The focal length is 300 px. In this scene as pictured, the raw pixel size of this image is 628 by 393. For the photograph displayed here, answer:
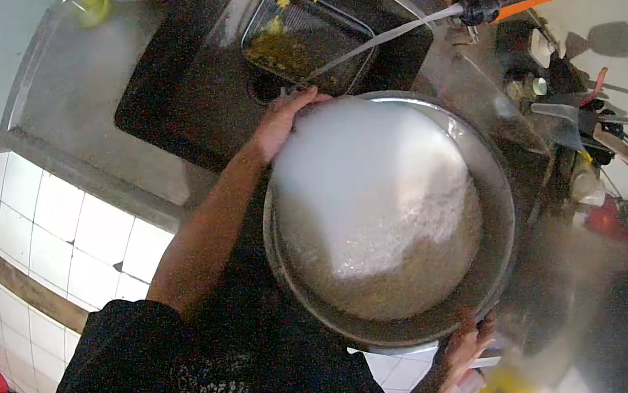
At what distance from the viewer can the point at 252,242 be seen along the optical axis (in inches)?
15.96

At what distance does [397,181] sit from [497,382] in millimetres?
2338

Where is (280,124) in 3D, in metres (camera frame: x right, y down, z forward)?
(-0.048, -0.103, 0.421)

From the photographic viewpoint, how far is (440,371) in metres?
0.337

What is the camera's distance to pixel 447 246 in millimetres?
462

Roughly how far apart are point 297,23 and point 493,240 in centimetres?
65.7

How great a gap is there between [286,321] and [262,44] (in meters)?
0.637

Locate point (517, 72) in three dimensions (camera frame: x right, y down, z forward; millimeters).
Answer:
(498, -312, 570)

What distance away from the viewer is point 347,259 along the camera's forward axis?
0.460m

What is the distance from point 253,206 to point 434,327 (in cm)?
36.9

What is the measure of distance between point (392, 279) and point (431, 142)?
0.755 ft

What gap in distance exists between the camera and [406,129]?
1.470 ft

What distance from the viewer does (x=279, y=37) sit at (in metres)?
0.676

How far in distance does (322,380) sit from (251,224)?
0.231 meters

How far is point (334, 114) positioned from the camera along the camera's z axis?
0.435 meters

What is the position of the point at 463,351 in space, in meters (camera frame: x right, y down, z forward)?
(0.201, 0.205, 0.328)

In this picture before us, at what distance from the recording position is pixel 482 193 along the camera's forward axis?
0.472m

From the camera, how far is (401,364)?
1805 mm
